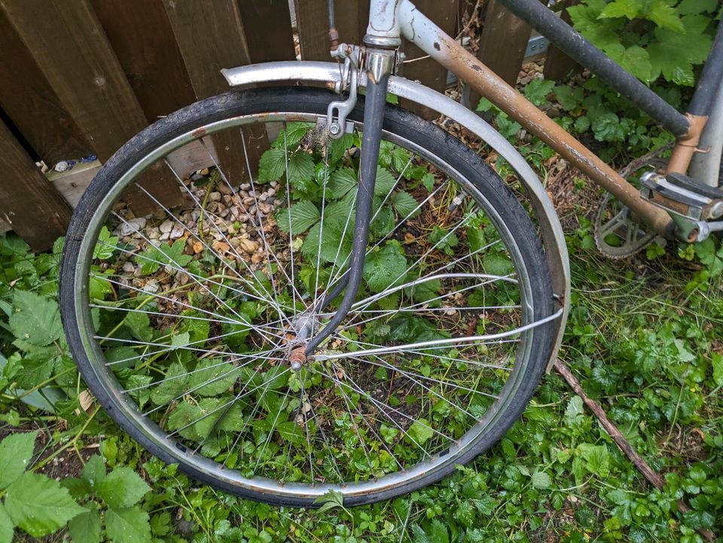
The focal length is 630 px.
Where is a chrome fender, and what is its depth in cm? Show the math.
Location: (465, 121)
Edge pixels: (251, 64), (567, 254)
Apparent size = √((567 − 251)² + (254 − 64)²) = 369 px
Actual size ≈ 42.7 cm
Distance from the camera = focal length × actual size / apparent size = 630 × 42.7 / 369 = 72.9 cm
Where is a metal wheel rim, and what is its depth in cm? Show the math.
Location: (262, 481)
Edge pixels: (77, 278), (510, 395)
Apparent size = √((510 − 77)² + (395 − 278)²) = 449 px
Actual size ≈ 62.0 cm
Distance from the camera = focal length × actual size / apparent size = 630 × 62.0 / 449 = 87.0 cm
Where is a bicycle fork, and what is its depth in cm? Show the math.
Location: (366, 184)
Edge pixels: (303, 361), (382, 49)
Apparent size = √((382 − 303)² + (361 − 49)²) = 322 px
Actual size ≈ 36.3 cm
Distance from the camera = focal length × actual size / apparent size = 630 × 36.3 / 322 = 71.0 cm
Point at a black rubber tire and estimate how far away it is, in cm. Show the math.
Location: (315, 106)
Edge pixels: (74, 215), (549, 283)
Apparent size = √((549 − 74)² + (283 − 215)²) = 480 px
Actual size ≈ 58.2 cm
Distance from the camera = focal length × actual size / apparent size = 630 × 58.2 / 480 = 76.4 cm
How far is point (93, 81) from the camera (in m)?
0.932
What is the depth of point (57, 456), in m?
0.998
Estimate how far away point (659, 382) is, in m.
1.030
